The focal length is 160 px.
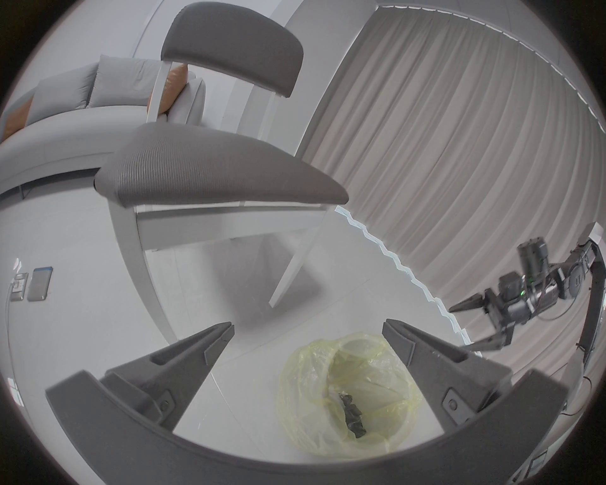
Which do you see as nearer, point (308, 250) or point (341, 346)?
point (341, 346)

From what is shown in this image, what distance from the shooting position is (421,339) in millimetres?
59

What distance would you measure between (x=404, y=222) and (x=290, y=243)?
103.8 cm

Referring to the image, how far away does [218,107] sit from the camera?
2.511ft

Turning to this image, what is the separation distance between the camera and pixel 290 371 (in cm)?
25.6

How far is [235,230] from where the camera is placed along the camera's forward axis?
0.210 m

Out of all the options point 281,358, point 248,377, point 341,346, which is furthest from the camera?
point 281,358

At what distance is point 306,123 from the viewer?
5.863ft

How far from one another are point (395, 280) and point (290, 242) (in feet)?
2.682

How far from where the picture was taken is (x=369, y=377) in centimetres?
31.6

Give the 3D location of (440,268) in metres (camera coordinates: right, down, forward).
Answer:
(1.111, 0.198, 1.079)

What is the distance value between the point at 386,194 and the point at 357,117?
2.850 feet

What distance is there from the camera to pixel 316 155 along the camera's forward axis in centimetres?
179.3

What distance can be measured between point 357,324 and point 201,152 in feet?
2.447

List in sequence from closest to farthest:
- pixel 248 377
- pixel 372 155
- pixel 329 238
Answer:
1. pixel 248 377
2. pixel 329 238
3. pixel 372 155

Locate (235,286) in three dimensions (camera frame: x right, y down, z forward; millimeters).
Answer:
(-240, 152, 543)

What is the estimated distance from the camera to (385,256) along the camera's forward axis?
1329mm

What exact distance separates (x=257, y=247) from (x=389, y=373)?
0.679 m

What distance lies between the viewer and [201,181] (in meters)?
0.127

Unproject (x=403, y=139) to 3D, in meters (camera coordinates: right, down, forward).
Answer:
(0.868, -0.915, 1.140)

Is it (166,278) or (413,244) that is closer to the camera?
(166,278)

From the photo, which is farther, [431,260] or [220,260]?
[431,260]

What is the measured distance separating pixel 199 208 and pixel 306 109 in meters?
2.178
